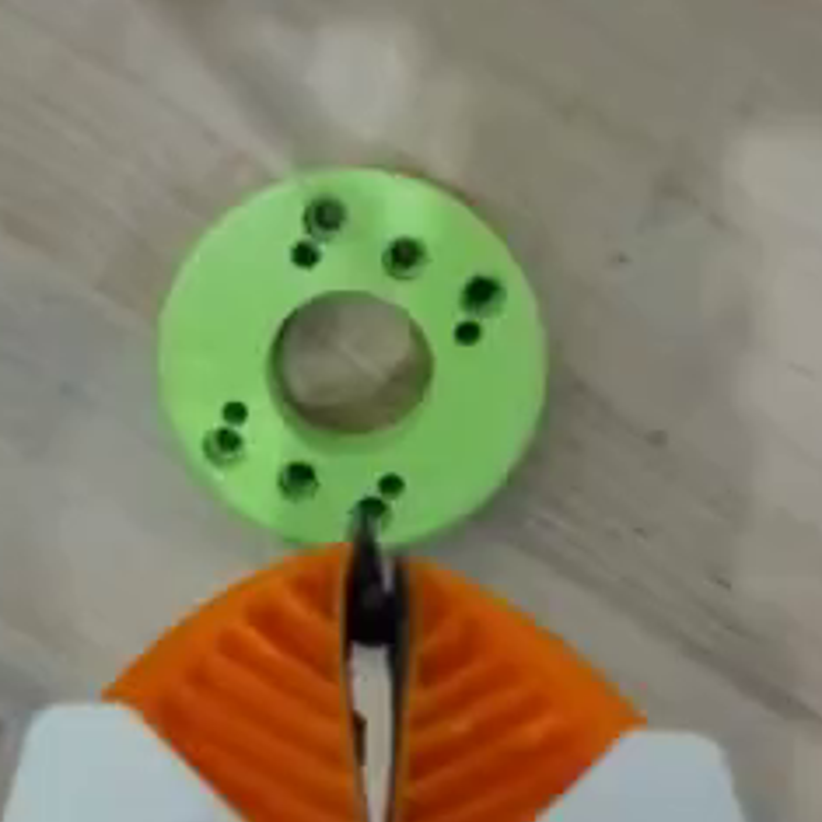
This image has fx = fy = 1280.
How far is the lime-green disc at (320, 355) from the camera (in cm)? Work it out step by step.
Actual span ≈ 8.8 cm
Edge pixels: (159, 355), (543, 355)
Apparent span = 543 − 159 = 384 px
Distance = focal length × actual span / apparent span = 1280 × 8.8 / 384 = 29.3 cm
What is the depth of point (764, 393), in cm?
31.3
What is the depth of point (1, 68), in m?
0.288
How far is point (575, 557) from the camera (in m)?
0.330
